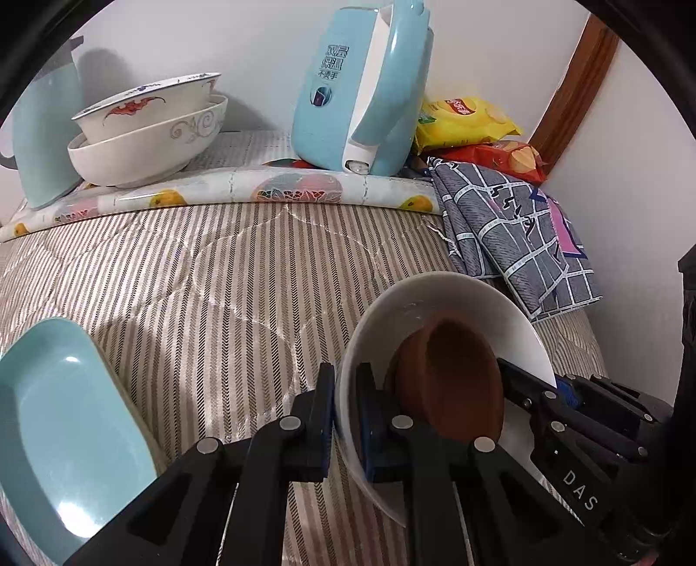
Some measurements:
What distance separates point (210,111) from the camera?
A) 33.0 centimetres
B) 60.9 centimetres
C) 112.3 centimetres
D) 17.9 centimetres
D)
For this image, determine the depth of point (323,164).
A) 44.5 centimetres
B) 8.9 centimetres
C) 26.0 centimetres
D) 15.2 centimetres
C)
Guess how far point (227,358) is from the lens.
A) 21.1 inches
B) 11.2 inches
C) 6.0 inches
C)
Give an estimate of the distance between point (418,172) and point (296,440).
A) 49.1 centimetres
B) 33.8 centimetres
B)
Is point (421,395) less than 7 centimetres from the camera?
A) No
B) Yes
A)
